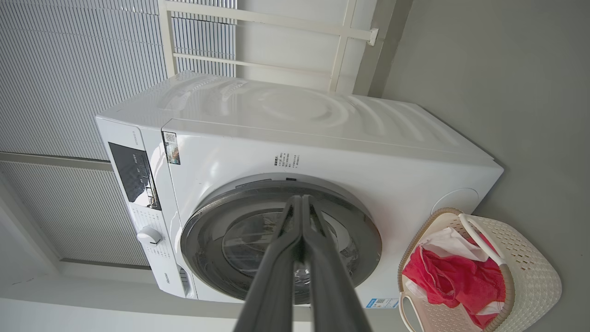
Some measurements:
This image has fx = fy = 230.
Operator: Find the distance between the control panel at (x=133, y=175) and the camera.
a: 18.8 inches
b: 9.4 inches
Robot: a: 18.8 inches
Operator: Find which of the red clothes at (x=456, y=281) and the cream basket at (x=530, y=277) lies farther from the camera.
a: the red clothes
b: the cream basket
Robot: a: the red clothes
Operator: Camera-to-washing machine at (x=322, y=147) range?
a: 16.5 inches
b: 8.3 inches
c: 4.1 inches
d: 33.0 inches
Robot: a: 16.5 inches
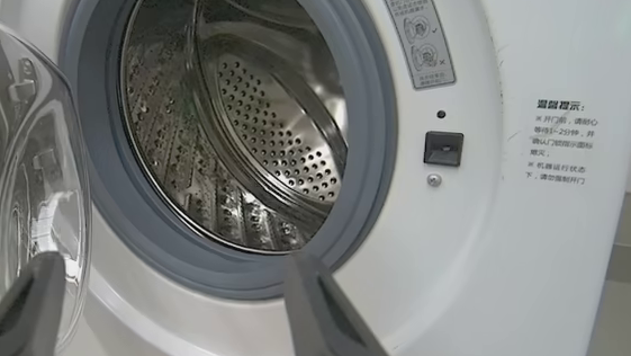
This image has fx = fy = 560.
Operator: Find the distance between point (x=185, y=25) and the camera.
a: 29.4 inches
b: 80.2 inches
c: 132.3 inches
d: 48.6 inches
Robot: a: 29.4 inches
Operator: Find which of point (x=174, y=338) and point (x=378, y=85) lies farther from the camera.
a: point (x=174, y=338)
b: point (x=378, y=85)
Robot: a: point (x=174, y=338)
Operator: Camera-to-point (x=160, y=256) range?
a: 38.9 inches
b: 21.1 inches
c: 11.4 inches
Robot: b: 21.1 inches
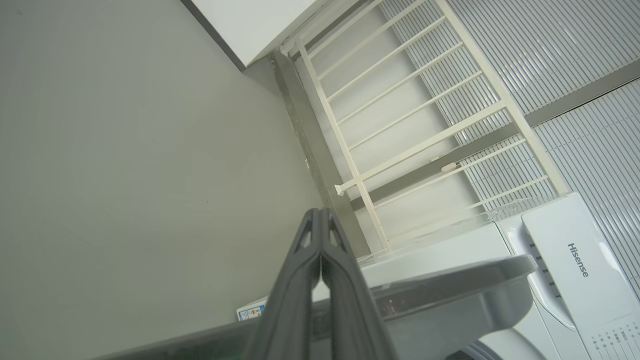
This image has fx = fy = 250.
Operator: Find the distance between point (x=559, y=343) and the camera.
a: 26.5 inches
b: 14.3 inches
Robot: b: 14.3 inches
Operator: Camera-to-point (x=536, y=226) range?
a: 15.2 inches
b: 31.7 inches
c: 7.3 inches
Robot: a: 15.2 inches
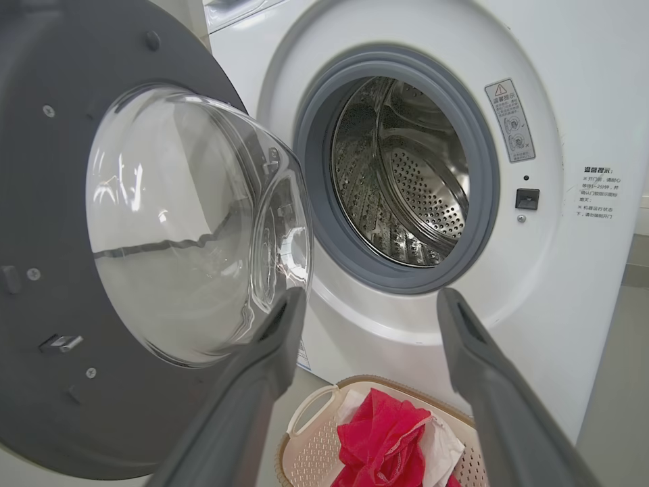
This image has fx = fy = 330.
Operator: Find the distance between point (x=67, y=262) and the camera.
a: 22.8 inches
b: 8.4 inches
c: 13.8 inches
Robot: b: 8.4 inches
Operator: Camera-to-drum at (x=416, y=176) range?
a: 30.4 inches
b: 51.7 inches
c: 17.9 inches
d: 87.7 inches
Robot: a: 30.4 inches
